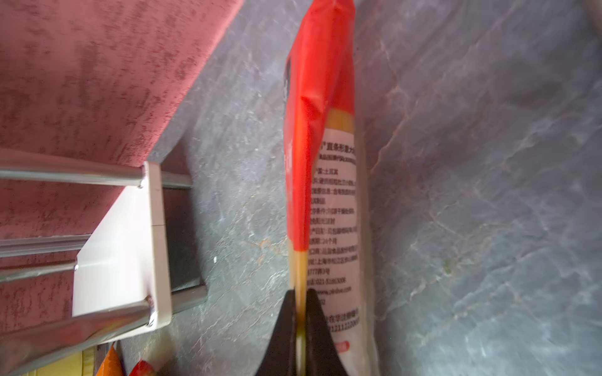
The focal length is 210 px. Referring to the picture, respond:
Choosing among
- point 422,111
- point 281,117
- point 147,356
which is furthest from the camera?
point 147,356

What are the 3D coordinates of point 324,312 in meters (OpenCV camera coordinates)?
(0.010, 0.045, 0.079)

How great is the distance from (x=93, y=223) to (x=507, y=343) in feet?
3.19

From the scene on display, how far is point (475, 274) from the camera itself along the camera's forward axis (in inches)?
4.83

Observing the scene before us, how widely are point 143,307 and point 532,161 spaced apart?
13.52 inches

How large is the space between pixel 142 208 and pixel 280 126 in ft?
0.70

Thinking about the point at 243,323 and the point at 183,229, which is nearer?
the point at 243,323

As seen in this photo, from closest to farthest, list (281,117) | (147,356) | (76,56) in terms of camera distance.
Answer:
(281,117) < (76,56) < (147,356)

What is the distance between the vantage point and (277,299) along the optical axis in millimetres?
211

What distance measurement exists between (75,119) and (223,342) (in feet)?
1.44

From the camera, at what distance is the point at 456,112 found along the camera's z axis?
5.31 inches

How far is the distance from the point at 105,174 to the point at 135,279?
13.0 centimetres

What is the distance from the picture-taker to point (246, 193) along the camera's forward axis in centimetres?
25.4

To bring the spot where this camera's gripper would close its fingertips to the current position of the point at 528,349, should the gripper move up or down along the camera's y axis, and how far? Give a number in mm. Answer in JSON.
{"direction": "down", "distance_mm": 29}

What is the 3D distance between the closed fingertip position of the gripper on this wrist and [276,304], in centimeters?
13.5

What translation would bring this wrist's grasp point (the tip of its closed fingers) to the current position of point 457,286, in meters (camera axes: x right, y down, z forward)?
(0.098, 0.008, 0.033)

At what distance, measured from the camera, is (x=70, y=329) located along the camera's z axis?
18.5 cm

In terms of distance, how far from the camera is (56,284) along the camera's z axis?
2.095 ft

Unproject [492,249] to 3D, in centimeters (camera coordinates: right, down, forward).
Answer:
(11.0, 3.5, 11.9)

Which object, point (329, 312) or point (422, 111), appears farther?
point (422, 111)

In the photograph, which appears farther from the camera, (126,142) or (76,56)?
(126,142)

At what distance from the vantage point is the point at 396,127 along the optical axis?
0.16 meters

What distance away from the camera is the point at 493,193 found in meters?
0.12

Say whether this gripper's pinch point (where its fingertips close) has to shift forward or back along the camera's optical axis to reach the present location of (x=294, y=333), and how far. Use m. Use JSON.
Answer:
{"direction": "back", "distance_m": 0.023}

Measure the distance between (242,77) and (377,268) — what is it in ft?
0.86

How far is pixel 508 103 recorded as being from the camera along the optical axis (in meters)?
0.12

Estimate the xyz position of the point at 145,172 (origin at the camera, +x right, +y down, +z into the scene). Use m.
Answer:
(-0.204, -0.013, 0.284)
